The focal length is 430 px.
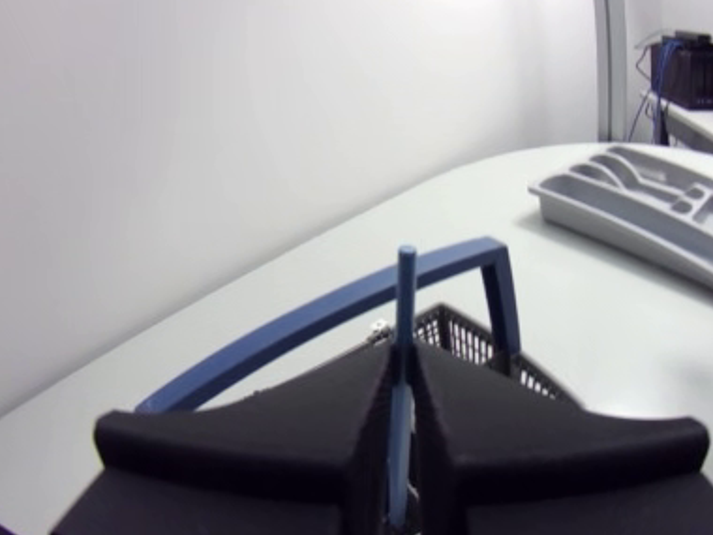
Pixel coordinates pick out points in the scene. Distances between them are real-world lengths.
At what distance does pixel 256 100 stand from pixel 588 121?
1115mm

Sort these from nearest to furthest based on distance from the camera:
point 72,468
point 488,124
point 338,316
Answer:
point 338,316 < point 72,468 < point 488,124

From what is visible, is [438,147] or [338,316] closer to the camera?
[338,316]

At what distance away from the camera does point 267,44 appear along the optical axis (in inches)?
22.52

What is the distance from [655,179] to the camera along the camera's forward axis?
2.070ft

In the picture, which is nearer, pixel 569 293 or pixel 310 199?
pixel 569 293

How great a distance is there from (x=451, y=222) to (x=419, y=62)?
0.331 m

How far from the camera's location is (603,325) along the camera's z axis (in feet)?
1.339

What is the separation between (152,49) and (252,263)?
1.231 ft

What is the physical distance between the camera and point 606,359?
369 mm

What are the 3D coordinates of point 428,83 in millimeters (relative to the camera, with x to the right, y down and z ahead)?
(138, -365, 780)

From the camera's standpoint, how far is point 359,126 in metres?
0.726

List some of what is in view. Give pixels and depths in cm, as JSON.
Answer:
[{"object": "basket", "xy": [475, 344], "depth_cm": 31.0}]

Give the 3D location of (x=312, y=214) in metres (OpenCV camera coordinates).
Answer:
(-0.077, -0.091, 0.735)

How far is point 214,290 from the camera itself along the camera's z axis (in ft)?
2.206

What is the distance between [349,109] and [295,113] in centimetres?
10.6

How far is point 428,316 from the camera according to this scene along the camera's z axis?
0.325m

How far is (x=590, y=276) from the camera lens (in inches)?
18.92
